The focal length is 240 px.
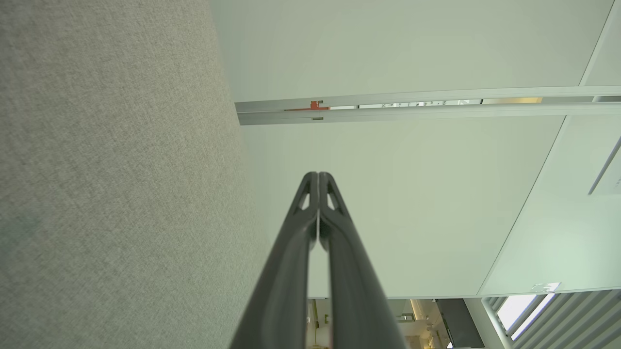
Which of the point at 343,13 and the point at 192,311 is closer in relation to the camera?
the point at 192,311

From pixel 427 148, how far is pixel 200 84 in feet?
2.244

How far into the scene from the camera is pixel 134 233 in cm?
17.1

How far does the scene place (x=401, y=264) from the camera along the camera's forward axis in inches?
40.27

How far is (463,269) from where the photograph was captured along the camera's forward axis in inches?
40.25

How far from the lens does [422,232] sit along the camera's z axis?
3.054ft

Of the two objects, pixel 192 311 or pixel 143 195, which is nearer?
pixel 143 195

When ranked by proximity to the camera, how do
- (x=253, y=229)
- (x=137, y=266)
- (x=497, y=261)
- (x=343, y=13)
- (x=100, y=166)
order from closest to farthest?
1. (x=100, y=166)
2. (x=137, y=266)
3. (x=253, y=229)
4. (x=343, y=13)
5. (x=497, y=261)

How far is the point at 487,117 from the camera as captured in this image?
2.241 feet

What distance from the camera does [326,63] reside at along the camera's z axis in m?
0.630

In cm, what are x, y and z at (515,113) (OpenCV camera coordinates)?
(60.3, -15.1, 67.3)

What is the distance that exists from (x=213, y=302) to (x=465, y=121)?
770 mm

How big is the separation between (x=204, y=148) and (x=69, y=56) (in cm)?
15.0

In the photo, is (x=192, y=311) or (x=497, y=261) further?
(x=497, y=261)

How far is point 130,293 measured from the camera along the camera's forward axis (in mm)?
165

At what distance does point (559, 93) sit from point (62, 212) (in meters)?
1.005

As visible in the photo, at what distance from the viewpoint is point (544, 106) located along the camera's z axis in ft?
2.157

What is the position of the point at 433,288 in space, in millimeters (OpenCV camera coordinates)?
(576, 580, 1085)

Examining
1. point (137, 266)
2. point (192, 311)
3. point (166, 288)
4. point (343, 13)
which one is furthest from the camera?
point (343, 13)

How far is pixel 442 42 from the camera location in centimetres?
58.5

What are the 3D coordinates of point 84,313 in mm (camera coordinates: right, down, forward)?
(-137, 91, 133)

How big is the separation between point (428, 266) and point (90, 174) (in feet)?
3.868

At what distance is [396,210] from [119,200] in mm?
861
